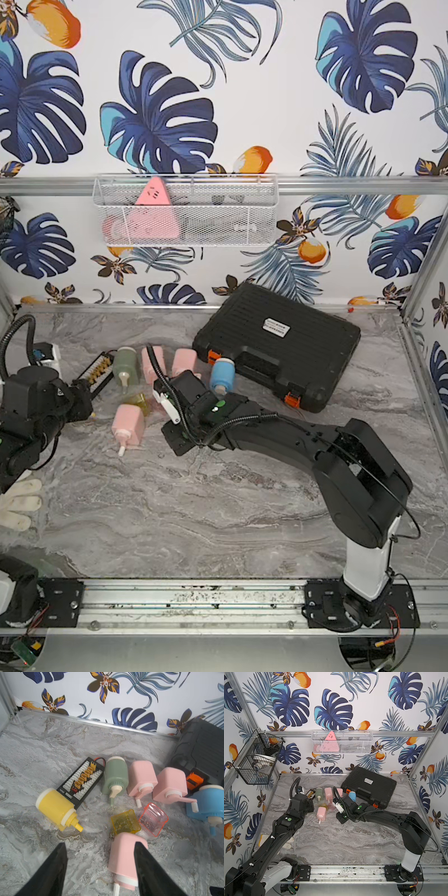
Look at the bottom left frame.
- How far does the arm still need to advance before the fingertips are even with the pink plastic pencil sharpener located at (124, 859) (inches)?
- 2.7 inches ahead.
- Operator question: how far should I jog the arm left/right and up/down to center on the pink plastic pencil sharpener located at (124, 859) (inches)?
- Move 1.5 inches right and 4.7 inches down.
